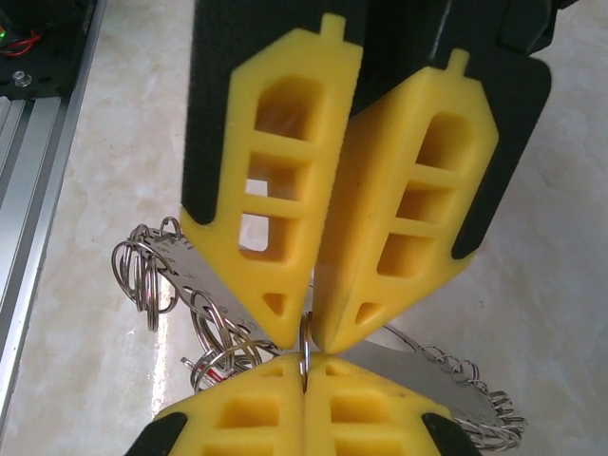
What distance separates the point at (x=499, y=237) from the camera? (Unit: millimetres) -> 243 mm
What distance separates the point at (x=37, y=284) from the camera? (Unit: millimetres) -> 237 mm
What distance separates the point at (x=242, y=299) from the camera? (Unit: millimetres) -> 74 mm
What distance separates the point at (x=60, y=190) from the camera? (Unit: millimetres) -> 270 mm
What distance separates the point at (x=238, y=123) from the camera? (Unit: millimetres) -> 61 mm
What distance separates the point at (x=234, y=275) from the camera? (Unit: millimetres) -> 71 mm
